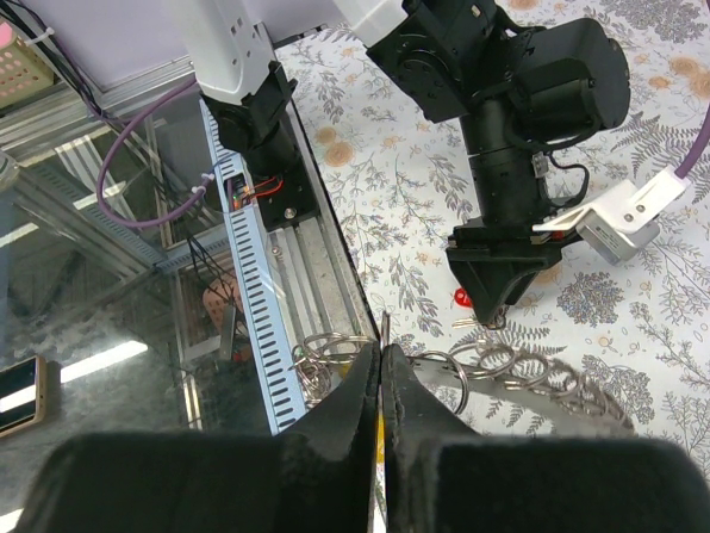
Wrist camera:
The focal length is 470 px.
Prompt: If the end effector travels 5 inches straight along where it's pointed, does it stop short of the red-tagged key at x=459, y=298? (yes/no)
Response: yes

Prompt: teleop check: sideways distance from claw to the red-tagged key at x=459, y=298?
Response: 76 millimetres right

